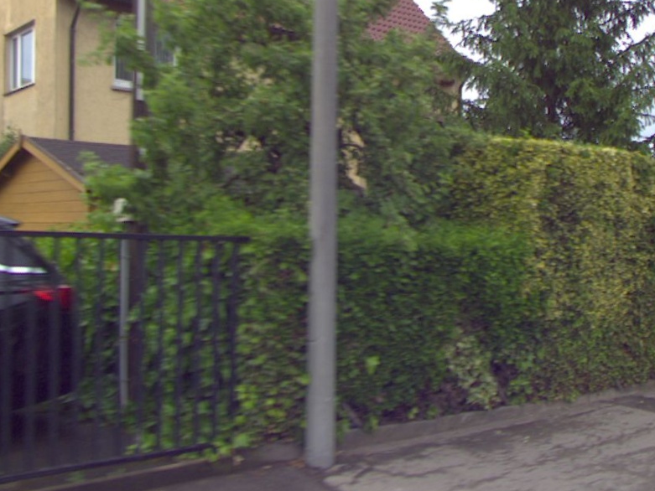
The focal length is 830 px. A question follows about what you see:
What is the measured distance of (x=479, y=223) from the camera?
7.01 m

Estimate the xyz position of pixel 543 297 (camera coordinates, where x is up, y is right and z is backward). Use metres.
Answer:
(-0.41, 1.78, -6.85)

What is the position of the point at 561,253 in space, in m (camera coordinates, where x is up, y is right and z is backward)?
(-0.07, 1.95, -6.90)

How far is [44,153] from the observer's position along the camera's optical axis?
10.2 metres

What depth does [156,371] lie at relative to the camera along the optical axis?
5824 millimetres

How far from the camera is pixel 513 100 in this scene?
1216cm

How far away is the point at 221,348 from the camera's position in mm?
5347

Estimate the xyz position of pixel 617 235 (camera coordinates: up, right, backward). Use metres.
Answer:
(0.09, 2.61, -7.44)

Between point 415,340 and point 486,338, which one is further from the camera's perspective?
point 486,338

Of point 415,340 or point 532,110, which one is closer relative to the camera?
point 415,340

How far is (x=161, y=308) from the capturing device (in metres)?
5.32

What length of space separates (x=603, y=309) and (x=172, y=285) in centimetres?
390

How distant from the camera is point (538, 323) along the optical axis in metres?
6.82

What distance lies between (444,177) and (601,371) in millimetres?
2507

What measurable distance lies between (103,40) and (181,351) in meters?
2.03

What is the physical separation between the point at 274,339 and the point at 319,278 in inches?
18.0

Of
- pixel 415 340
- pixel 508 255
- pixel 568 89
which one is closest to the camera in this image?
pixel 415 340

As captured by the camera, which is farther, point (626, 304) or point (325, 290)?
point (626, 304)

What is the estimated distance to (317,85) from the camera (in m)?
5.15

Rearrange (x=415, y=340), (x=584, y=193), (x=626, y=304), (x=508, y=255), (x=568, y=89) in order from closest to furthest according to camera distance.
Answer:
(x=415, y=340)
(x=508, y=255)
(x=584, y=193)
(x=626, y=304)
(x=568, y=89)

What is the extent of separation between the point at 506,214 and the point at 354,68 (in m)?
1.95

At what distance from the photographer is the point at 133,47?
17.9 ft

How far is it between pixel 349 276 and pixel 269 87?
1829 mm
